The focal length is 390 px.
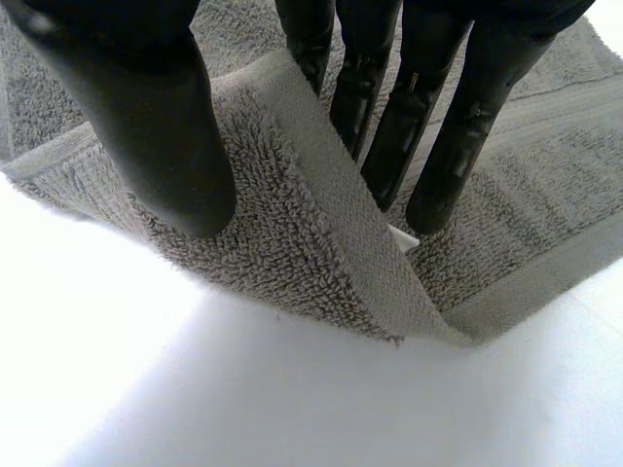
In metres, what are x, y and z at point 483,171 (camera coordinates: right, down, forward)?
(0.084, -0.028, 0.183)

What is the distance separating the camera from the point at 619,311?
156mm

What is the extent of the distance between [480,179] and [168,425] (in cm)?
16.4

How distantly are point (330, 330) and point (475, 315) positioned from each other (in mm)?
57

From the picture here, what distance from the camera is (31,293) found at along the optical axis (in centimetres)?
13.8

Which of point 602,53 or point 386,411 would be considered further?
point 602,53

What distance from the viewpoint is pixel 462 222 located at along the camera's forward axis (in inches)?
6.54

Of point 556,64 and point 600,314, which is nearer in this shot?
point 600,314

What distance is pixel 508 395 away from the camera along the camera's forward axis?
13.5 centimetres

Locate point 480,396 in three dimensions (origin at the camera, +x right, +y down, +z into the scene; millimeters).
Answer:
(61, 59, 134)

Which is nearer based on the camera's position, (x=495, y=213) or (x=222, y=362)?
(x=222, y=362)

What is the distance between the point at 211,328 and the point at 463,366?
0.09 meters

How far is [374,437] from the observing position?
12.6 centimetres

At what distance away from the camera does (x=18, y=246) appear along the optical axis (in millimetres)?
144

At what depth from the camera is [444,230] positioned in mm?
163

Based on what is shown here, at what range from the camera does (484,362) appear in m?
0.14

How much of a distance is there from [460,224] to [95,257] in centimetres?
14.8

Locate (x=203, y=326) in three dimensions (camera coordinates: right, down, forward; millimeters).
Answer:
(-37, 34, 136)

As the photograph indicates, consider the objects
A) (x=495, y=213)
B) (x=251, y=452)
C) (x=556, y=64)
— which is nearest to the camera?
(x=251, y=452)

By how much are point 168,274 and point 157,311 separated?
0.046ft

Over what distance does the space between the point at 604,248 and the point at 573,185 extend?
3.6cm

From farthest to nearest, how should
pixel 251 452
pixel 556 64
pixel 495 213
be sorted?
pixel 556 64 > pixel 495 213 > pixel 251 452

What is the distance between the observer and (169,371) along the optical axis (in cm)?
13.0
